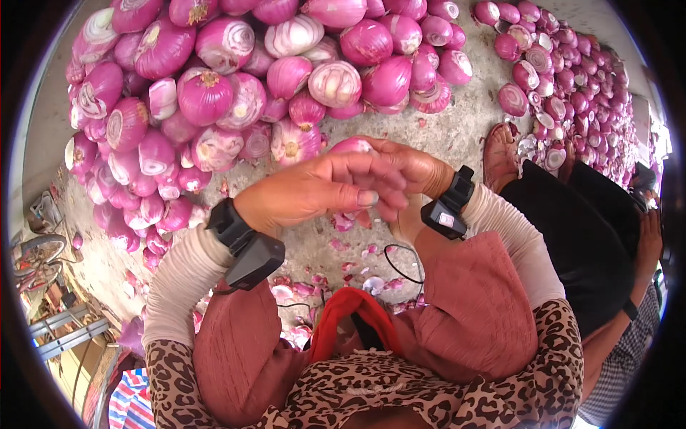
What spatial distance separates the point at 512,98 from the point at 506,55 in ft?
0.41

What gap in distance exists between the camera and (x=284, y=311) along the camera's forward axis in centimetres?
65.7

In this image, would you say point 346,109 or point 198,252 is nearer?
point 198,252

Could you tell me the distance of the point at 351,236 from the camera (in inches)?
21.53

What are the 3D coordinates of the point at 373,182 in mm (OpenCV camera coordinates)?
(30, -27, 219)

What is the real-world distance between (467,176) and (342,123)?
10.78 inches

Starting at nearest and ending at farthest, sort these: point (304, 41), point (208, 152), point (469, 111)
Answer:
point (304, 41) < point (208, 152) < point (469, 111)

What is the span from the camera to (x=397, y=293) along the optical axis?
647 millimetres

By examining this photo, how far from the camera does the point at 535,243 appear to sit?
0.22 m

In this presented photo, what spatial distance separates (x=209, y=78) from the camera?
0.19 metres

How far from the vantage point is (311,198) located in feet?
0.57

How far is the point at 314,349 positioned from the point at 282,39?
455mm

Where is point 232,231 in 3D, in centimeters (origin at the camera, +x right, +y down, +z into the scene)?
(-11.1, 2.3, 19.7)

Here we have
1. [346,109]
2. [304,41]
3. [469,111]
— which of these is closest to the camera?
[304,41]

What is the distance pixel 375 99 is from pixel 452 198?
0.615ft

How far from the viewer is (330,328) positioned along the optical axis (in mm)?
320

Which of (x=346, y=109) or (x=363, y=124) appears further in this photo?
(x=363, y=124)

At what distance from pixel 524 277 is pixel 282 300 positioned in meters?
0.62

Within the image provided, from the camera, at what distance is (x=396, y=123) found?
0.44 m

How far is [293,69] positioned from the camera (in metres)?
0.25

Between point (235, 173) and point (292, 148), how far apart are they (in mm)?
174

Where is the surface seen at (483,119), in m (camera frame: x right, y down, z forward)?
(0.351, -0.227, 0.441)
